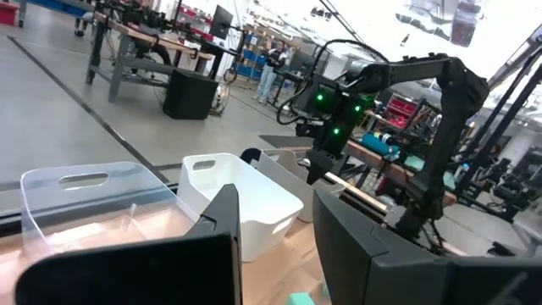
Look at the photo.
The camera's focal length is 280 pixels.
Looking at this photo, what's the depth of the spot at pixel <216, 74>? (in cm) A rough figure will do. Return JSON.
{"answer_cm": 437}
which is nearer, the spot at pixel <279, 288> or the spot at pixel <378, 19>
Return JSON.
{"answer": "spot at pixel <279, 288>"}
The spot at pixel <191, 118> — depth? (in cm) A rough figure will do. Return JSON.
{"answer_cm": 378}
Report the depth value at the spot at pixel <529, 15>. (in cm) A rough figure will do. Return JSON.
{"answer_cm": 341}
